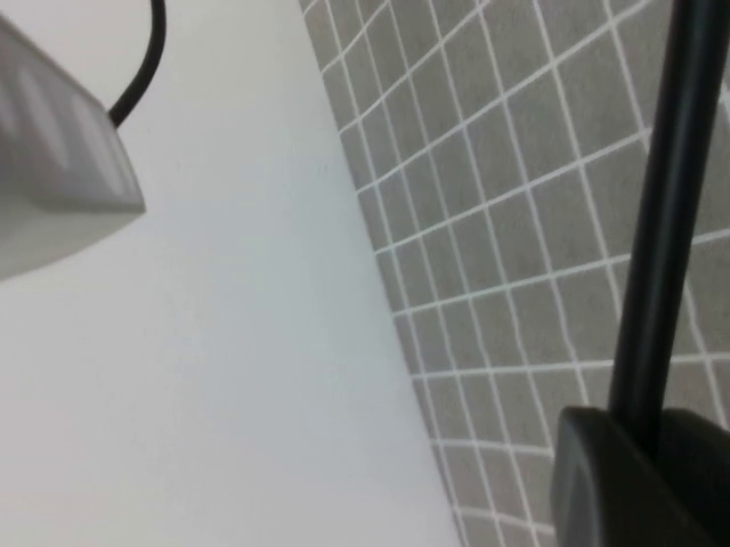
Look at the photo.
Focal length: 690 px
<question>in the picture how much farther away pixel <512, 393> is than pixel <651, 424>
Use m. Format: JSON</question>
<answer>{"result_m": 0.323}</answer>
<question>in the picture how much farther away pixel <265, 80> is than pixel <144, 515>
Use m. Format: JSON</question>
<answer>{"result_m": 0.097}</answer>
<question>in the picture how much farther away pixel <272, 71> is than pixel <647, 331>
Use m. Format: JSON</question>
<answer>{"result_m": 0.443}</answer>
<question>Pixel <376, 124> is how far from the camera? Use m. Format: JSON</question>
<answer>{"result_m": 0.520}</answer>
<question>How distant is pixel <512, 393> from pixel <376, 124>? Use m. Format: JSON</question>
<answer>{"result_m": 0.225}</answer>
